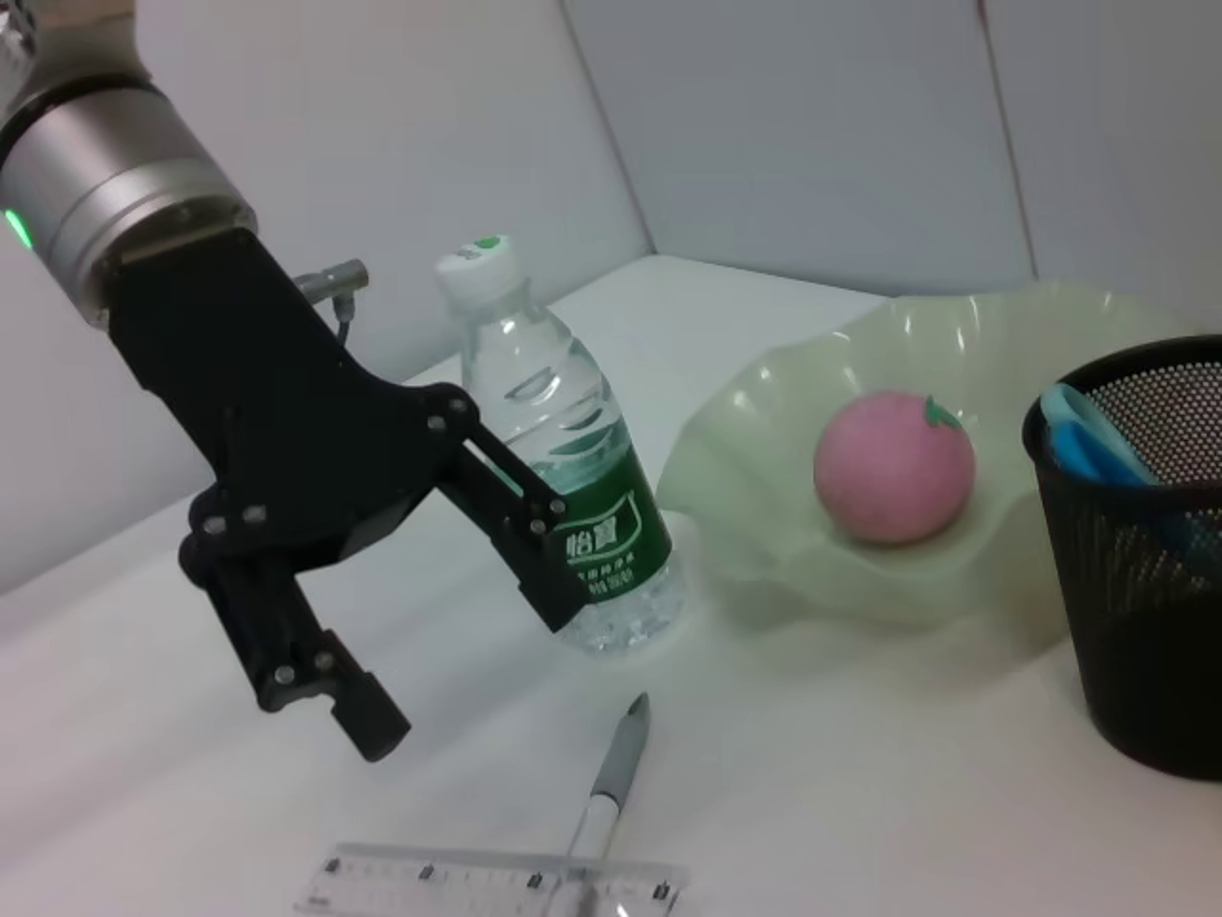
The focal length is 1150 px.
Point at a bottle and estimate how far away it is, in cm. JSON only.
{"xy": [531, 377], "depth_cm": 43.9}
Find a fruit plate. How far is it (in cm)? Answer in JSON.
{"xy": [986, 352], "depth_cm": 53.3}
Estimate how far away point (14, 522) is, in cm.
80.3
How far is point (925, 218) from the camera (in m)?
0.656
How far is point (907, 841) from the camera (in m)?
0.352
